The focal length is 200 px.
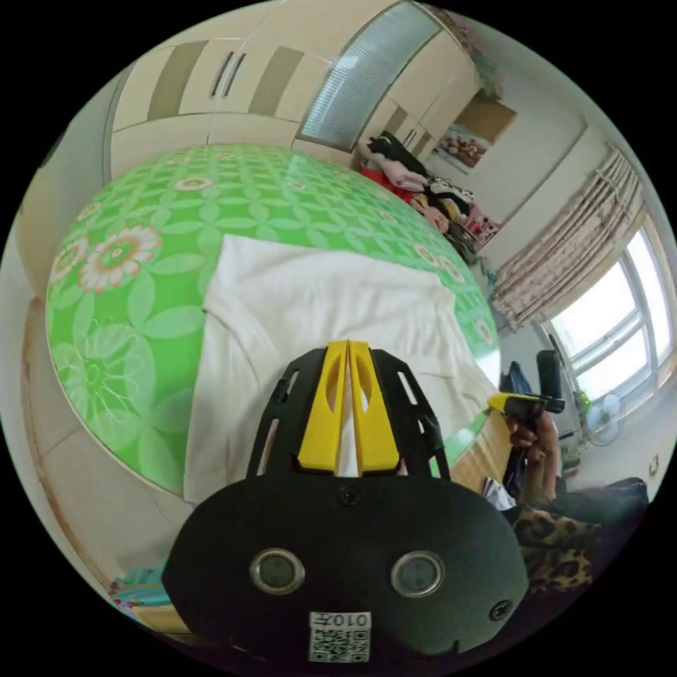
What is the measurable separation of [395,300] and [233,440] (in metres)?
0.26

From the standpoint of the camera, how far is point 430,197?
135.5cm

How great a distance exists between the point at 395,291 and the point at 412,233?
38.6 cm

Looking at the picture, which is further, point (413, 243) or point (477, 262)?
point (477, 262)

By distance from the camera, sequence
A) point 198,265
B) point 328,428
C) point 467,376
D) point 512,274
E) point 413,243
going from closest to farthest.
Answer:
point 328,428
point 198,265
point 467,376
point 413,243
point 512,274

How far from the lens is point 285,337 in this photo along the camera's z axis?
0.600 feet

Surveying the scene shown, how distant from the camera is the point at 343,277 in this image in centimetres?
25.2

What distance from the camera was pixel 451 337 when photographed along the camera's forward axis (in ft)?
1.01

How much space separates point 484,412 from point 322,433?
0.34 m

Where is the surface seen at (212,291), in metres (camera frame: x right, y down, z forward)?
(-0.127, -0.053, 0.169)

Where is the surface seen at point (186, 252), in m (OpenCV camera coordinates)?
(-0.183, -0.110, 0.178)

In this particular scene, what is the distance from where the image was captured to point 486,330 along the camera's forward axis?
0.44m

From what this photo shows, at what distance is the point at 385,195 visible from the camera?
684 millimetres

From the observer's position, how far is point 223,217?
23.1 centimetres

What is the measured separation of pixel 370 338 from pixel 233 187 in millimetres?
392

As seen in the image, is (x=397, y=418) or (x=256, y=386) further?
(x=256, y=386)

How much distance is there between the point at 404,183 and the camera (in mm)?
1032

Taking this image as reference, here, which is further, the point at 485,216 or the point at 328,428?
the point at 485,216

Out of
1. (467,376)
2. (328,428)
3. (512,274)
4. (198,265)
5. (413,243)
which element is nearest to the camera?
(328,428)

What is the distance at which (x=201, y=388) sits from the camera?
0.431 feet

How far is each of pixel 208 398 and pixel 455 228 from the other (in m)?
2.11

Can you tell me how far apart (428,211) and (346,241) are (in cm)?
159.6

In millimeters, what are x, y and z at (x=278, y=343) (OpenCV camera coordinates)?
(-57, -2, 178)
